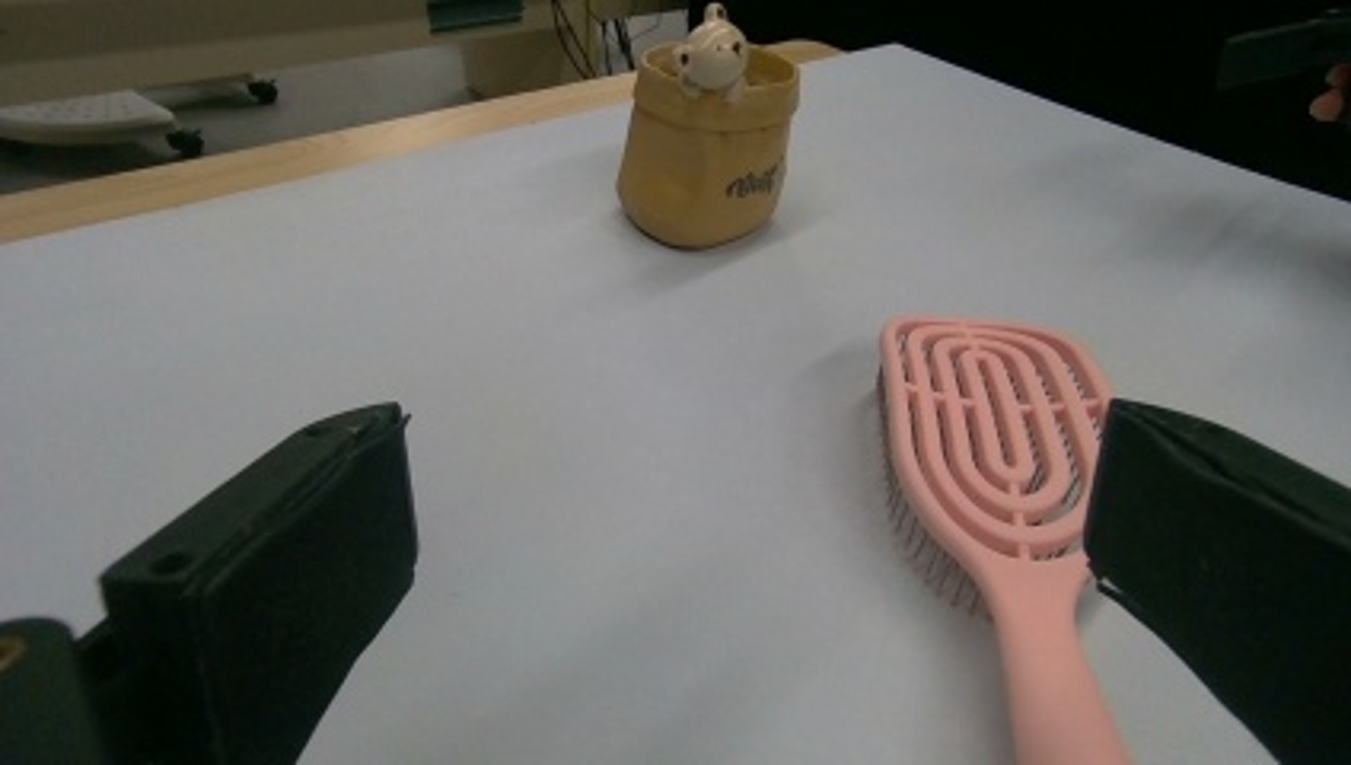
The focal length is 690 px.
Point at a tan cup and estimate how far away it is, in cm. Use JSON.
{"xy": [705, 151], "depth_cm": 30.5}
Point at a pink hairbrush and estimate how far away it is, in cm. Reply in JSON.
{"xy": [992, 390], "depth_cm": 23.2}
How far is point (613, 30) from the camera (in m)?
1.863
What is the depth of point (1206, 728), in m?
0.182
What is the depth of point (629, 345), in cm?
28.0
